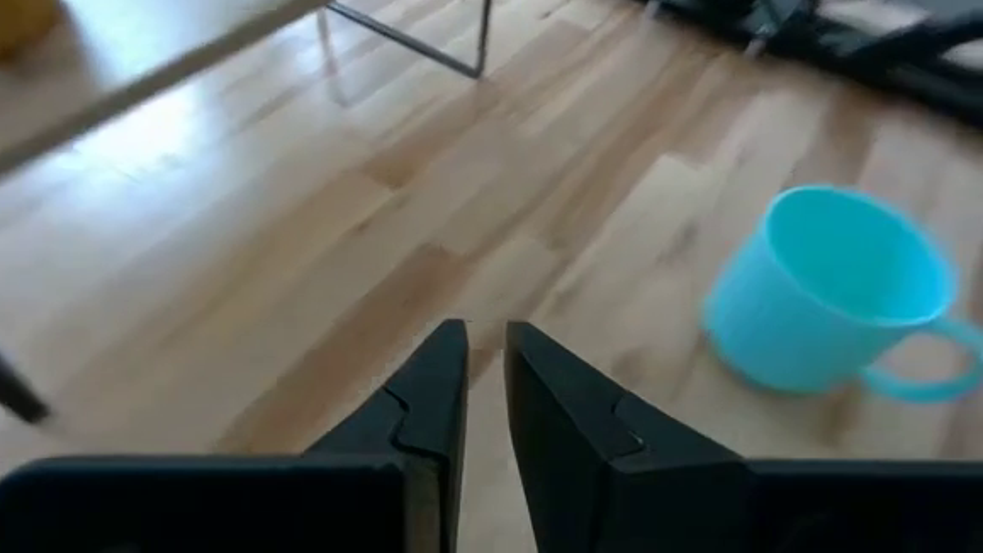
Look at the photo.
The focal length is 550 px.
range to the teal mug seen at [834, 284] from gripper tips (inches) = 11.9
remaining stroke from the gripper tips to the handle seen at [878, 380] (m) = 0.162
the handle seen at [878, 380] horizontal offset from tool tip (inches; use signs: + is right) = 9.0
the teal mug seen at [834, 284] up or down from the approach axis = down
